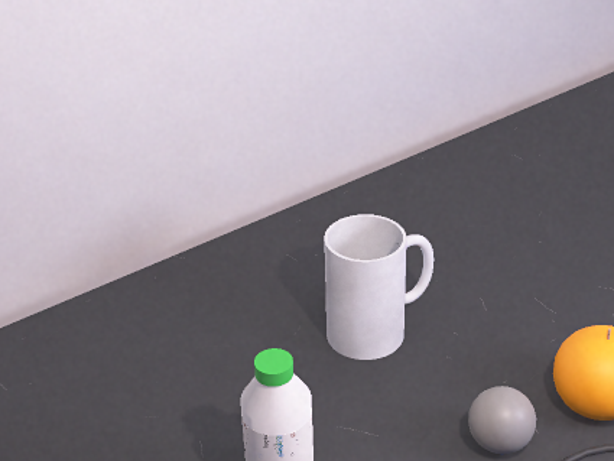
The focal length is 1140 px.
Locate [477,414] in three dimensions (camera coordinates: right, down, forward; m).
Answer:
(0.142, 0.153, 0.951)

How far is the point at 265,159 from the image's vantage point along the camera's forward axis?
128.8 cm

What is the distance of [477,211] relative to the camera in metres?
1.27

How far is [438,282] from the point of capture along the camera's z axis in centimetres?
117.0

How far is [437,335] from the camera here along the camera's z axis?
3.613 ft

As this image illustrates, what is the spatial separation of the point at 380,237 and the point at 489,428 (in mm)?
223

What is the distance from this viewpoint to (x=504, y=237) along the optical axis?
1.23 meters

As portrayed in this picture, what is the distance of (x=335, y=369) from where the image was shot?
106.6 centimetres

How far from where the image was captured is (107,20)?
42.81 inches

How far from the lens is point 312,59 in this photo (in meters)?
1.26

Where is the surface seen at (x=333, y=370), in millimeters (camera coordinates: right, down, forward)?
(24, 131, 1065)
